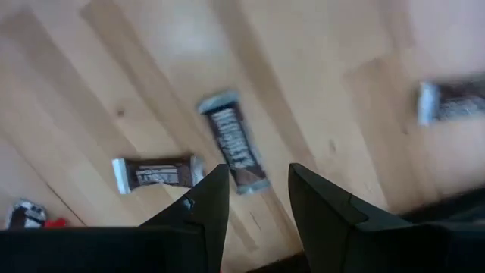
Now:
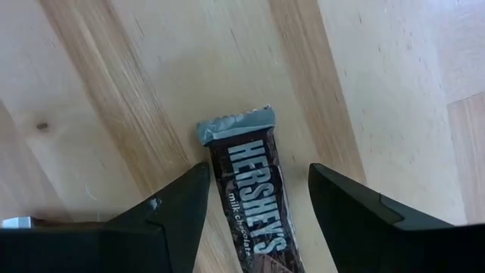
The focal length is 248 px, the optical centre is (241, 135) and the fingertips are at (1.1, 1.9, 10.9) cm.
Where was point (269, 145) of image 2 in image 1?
[235, 110]
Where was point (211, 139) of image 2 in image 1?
[205, 110]
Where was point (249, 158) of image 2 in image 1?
[225, 118]
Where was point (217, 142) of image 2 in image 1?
[208, 112]
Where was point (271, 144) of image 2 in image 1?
[236, 109]
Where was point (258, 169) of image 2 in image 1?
[230, 123]
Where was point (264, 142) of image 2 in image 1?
[232, 109]
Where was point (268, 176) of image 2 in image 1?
[237, 127]
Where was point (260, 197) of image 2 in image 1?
[235, 138]
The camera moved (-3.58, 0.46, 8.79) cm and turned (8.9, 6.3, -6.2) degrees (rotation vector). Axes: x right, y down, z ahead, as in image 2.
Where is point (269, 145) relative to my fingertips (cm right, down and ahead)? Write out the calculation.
Same point in image 1: (235, 110)
Lens distortion: small
With the camera's turn undone = (235, 110) rotated by (-8.9, -6.3, 6.2) degrees = (208, 147)
Disparity in x = 208 - 269 = -61 px
Pixels from centre = 208 - 241 = -33 px
Depth = (focal length * move right - pixels from centre * move ahead) / disparity = (248 * (-3.58) - (-33) * 8.79) / (-61) = (-887.84 - (-290.07)) / (-61) = -597.77 / (-61) = 9.8 cm
Right of the camera = (x - centre x) * depth / focal length = (269 - 241) * 9.8 / 248 = 1.1 cm
Down from the camera = (y - centre y) * depth / focal length = (145 - 135) * 9.8 / 248 = 0.4 cm
From the fingertips = (right, down, depth) - fingertips = (1.1, 0.4, 9.8) - (1.1, 1.9, 10.9) = (0.0, -1.5, -1.1) cm
Between the fingers? maybe
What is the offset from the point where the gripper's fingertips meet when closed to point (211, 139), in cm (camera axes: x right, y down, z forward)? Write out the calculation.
Same point in image 1: (205, 110)
Lens distortion: small
With the camera's turn undone = (205, 110) rotated by (-8.9, -6.3, 6.2) degrees = (178, 143)
Disparity in x = 178 - 211 = -33 px
Pixels from centre = 178 - 241 = -63 px
Depth = (focal length * move right - pixels from centre * move ahead) / disparity = (248 * (-3.58) - (-63) * 8.79) / (-33) = (-887.84 - (-553.77)) / (-33) = -334.07 / (-33) = 10.1 cm
Right of the camera = (x - centre x) * depth / focal length = (211 - 241) * 10.1 / 248 = -1.2 cm
Down from the camera = (y - centre y) * depth / focal length = (139 - 135) * 10.1 / 248 = 0.2 cm
From the fingertips = (right, down, depth) - fingertips = (-1.2, 0.2, 10.1) - (1.1, 1.9, 10.9) = (-2.3, -1.7, -0.8) cm
Between the fingers? no
